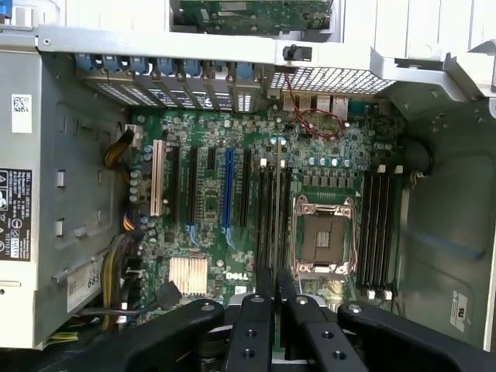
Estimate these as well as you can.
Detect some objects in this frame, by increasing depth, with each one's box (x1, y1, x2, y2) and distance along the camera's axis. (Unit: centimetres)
1. metal computer case: [0, 26, 496, 350]; 28.8 cm
2. green circuit board: [181, 0, 332, 35]; 31.5 cm
3. black memory slot: [206, 147, 216, 170]; 35.0 cm
4. black memory slot: [187, 147, 198, 226]; 35.3 cm
5. red wire: [284, 74, 346, 140]; 35.3 cm
6. black memory slot: [239, 150, 251, 227]; 35.3 cm
7. black memory slot: [169, 146, 181, 223]; 35.4 cm
8. blue expansion slot: [222, 148, 235, 248]; 35.7 cm
9. black memory slot: [278, 168, 292, 267]; 35.8 cm
10. green circuit board: [132, 102, 405, 305]; 35.9 cm
11. beige heatsink: [169, 257, 208, 295]; 36.0 cm
12. black memory slot: [380, 176, 398, 288]; 36.0 cm
13. black memory slot: [263, 167, 275, 266]; 36.0 cm
14. black memory slot: [367, 175, 382, 286]; 36.1 cm
15. black memory slot: [255, 168, 267, 267]; 36.3 cm
16. black memory slot: [357, 174, 372, 287]; 36.6 cm
17. black memory slot: [372, 174, 390, 288]; 36.8 cm

